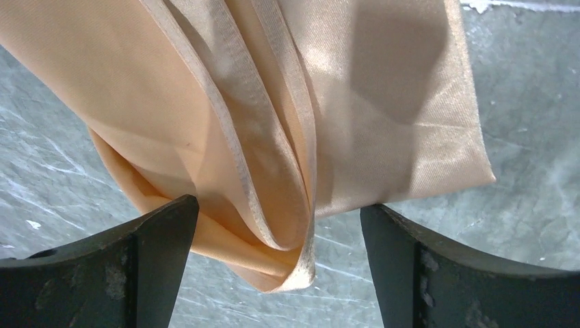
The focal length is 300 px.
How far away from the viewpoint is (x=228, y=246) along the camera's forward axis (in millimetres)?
144

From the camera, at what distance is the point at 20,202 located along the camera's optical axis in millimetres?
217

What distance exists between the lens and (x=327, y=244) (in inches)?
7.48

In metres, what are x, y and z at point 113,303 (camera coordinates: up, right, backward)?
(-0.037, -0.048, -0.080)

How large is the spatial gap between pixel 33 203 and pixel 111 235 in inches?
7.14

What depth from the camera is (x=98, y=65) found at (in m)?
0.11

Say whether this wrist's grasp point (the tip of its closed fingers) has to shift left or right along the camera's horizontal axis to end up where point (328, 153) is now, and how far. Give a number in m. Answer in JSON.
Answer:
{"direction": "right", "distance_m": 0.023}

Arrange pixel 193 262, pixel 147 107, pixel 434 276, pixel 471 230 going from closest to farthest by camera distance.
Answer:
pixel 434 276 < pixel 147 107 < pixel 471 230 < pixel 193 262

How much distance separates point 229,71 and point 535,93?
0.11 metres

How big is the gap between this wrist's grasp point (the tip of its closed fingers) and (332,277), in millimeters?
99

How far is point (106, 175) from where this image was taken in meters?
0.18

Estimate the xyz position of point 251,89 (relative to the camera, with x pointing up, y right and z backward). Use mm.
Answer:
(30, -15, -115)

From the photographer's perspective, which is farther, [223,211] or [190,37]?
[223,211]

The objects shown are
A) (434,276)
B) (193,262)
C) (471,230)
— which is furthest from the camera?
(193,262)

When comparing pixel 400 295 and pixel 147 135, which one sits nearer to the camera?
pixel 400 295

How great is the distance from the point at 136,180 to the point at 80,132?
50 mm

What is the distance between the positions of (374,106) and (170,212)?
9.0cm

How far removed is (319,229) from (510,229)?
0.10 meters

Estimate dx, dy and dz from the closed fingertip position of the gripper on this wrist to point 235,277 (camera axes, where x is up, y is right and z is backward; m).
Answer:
(-0.074, -0.038, -0.091)

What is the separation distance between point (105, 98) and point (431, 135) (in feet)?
0.43

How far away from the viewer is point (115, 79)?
0.12 m

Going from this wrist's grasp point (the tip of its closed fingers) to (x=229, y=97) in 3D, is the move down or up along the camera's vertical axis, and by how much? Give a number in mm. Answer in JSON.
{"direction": "up", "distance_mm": 45}

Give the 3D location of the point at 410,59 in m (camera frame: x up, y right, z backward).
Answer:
(0.037, 0.042, -0.100)

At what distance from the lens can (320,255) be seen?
0.20 meters

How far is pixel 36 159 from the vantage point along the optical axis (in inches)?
7.08

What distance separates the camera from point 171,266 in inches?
4.64
